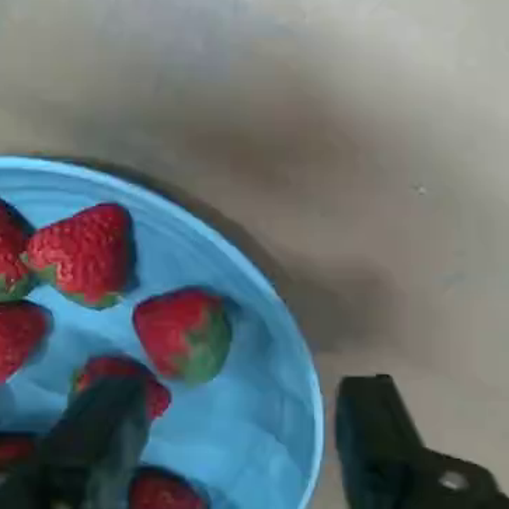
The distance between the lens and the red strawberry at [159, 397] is 18.7 cm.
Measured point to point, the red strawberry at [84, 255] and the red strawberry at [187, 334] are 4.1 cm apart.
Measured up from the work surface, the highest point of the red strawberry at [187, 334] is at 2.9 cm.
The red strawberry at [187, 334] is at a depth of 17.7 cm.
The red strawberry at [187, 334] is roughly 3.0 cm across.
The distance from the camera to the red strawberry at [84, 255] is 16.6 cm.
